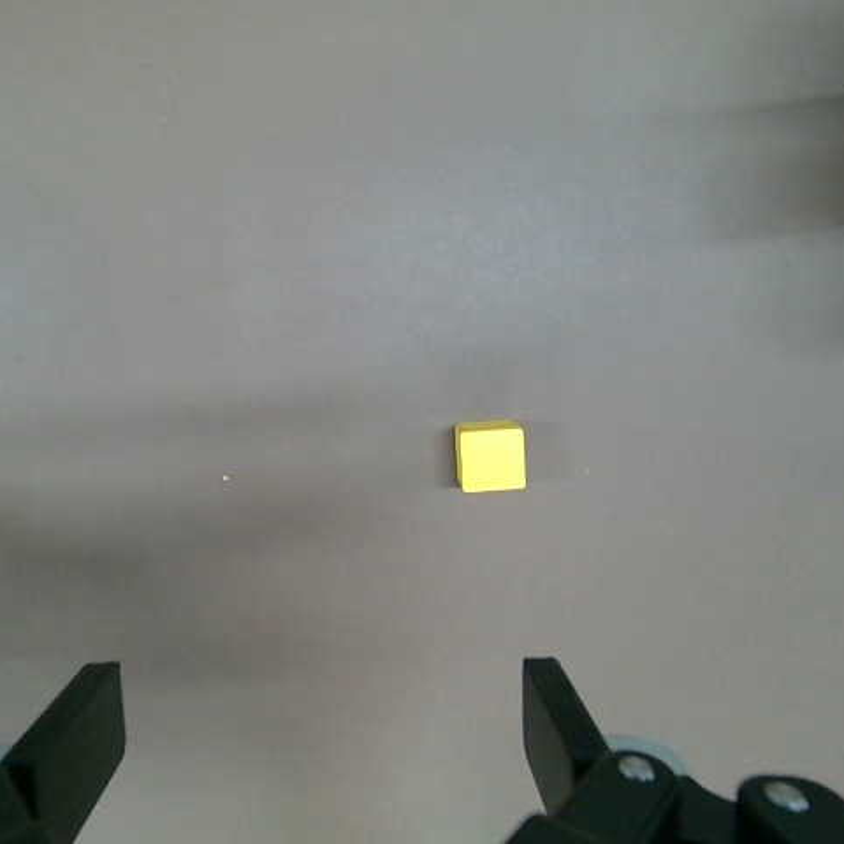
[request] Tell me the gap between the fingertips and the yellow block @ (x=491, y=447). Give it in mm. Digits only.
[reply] 384
